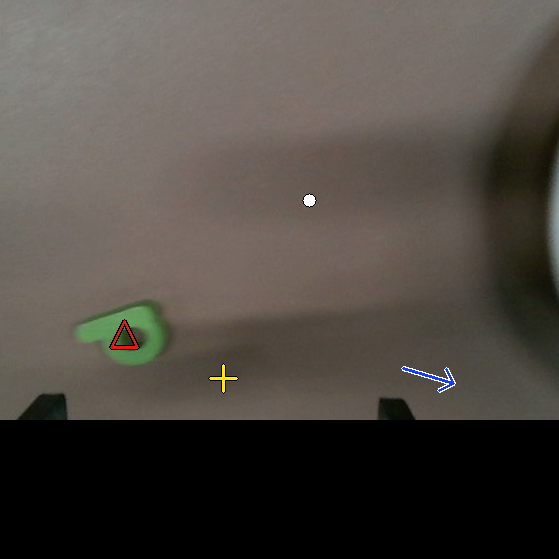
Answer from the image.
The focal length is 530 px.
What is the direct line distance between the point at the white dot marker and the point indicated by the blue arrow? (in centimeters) 10.2
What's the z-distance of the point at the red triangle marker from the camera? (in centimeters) 21.5
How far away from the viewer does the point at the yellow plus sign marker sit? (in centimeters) 22.4
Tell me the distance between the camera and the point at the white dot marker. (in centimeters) 20.9
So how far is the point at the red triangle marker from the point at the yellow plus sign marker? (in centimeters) 4.6
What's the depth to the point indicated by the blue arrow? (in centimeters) 22.7
